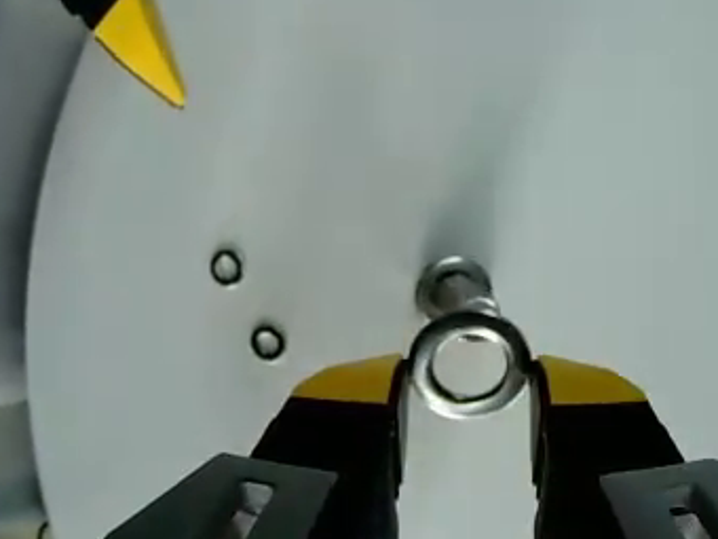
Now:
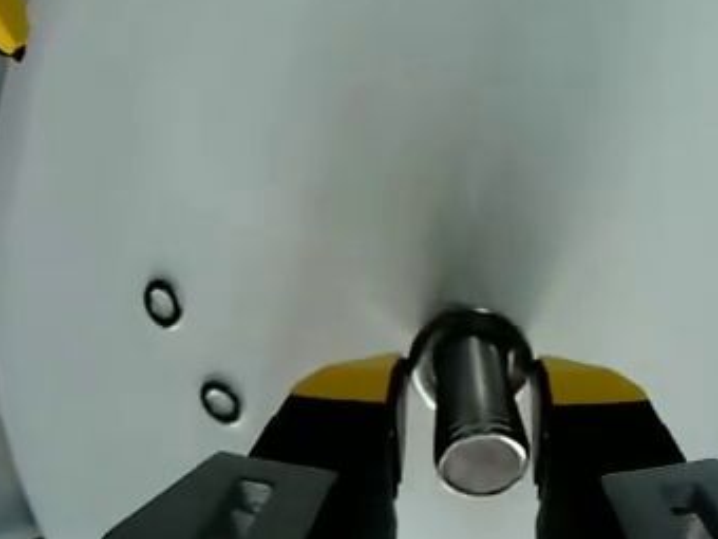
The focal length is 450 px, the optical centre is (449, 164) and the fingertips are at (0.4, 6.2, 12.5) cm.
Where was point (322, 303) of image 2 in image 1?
[350, 267]
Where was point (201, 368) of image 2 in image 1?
[254, 317]
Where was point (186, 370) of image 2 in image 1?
[241, 321]
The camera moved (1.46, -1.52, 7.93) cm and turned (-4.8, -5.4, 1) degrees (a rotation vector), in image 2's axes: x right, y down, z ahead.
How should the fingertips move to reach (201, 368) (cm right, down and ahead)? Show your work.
Same point in image 1: (254, 317)
Lens distortion: too large to triangulate
Depth by eye ≈ 13.7 cm
Right of the camera ≈ -9.3 cm
Down from the camera ≈ 7.6 cm
Offset = (right, down, depth) - fingertips = (-9.3, 7.6, 13.7) - (0.4, 6.2, 12.5) = (-9.7, 1.4, 1.2) cm
Would closing now pinch that exact spot? no
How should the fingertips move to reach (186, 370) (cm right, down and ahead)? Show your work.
Same point in image 1: (241, 321)
Lens distortion: too large to triangulate
Depth by eye ≈ 13.6 cm
Right of the camera ≈ -10.0 cm
Down from the camera ≈ 7.8 cm
Offset = (right, down, depth) - fingertips = (-10.0, 7.8, 13.6) - (0.4, 6.2, 12.5) = (-10.4, 1.6, 1.1) cm
Would closing now pinch that exact spot? no
